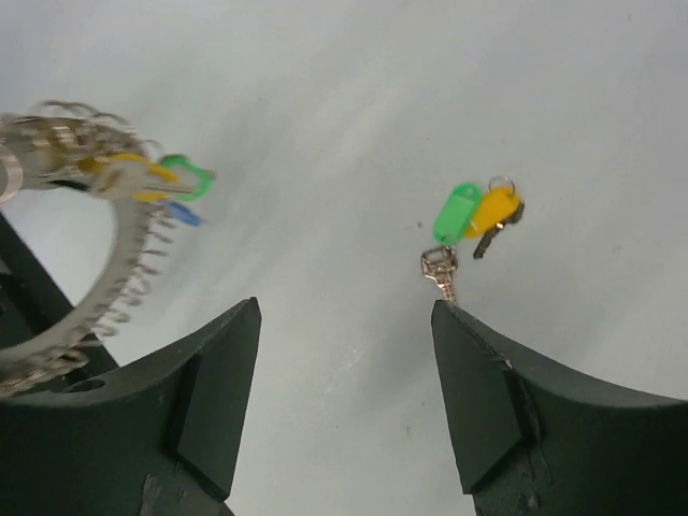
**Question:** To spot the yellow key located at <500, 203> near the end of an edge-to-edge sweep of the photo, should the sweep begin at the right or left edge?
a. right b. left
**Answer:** b. left

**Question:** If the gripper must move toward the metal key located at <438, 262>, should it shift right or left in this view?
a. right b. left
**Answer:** a. right

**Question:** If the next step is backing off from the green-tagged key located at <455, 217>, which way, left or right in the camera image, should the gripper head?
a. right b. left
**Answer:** b. left

